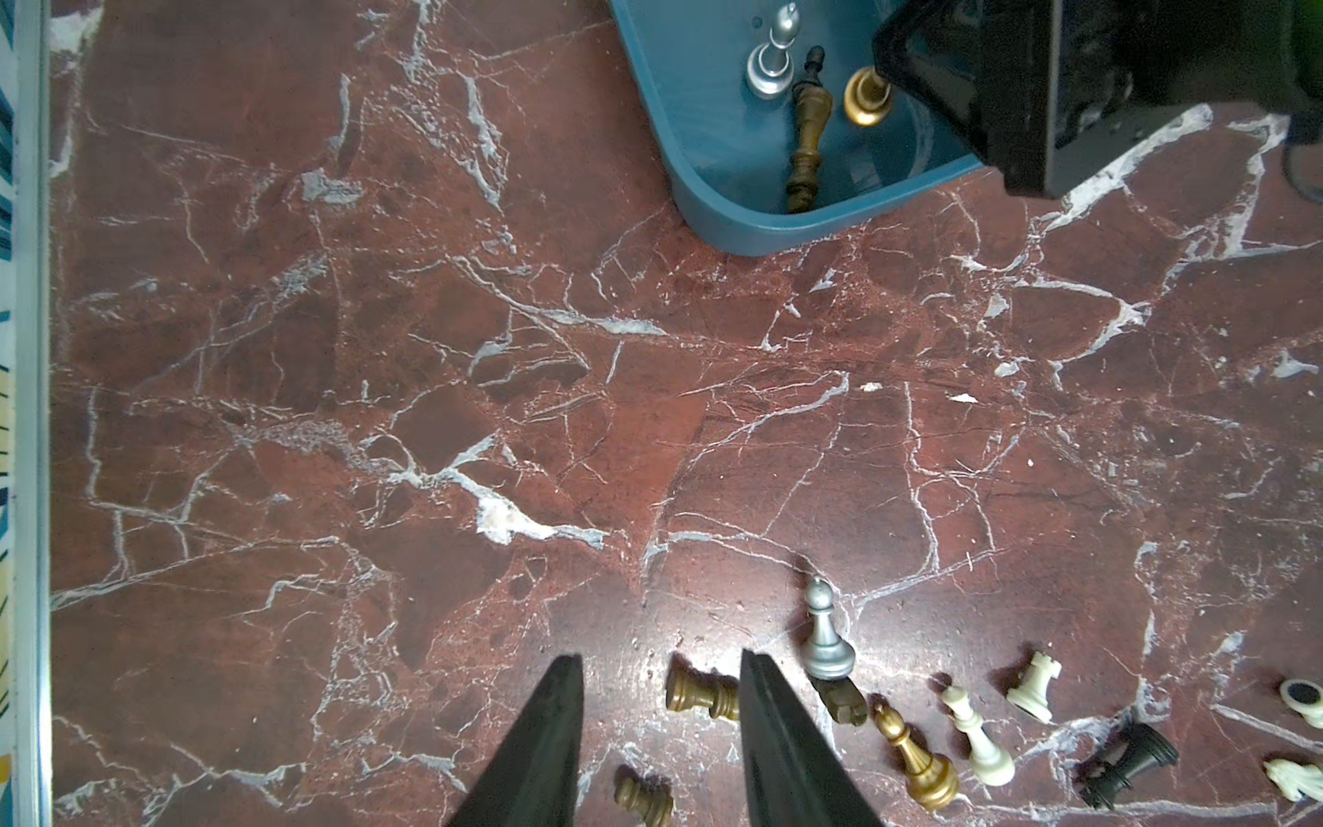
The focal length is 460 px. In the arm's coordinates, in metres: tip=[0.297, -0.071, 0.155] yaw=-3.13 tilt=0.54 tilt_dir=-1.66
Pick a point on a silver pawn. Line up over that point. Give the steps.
Silver pawn: pixel (824, 652)
Where the gripper would land: (644, 536)
Offset right in the image ~ 0.084 m
Offset up in the image ~ -0.048 m
Image right, in the arm's axes = (cos(yaw), sin(yaw)) = (cos(-3.13), sin(-3.13)) = (-1.000, -0.012)
Image up, in the arm's axes = (-sin(yaw), cos(yaw)) = (0.012, -1.000)
Move = offset right * image right + offset up * image up = 0.084 * (-1.000, -0.012) + (-0.048) * (0.012, -1.000) = (-0.085, 0.047) m
Goal = tip + move = (0.297, -0.071) + (-0.085, 0.047) = (0.212, -0.024) m
Length of the move = sqrt((-0.085)**2 + 0.047**2) = 0.097 m
Lined up before moving (within 0.02 m)? 0.097 >= 0.02, so no
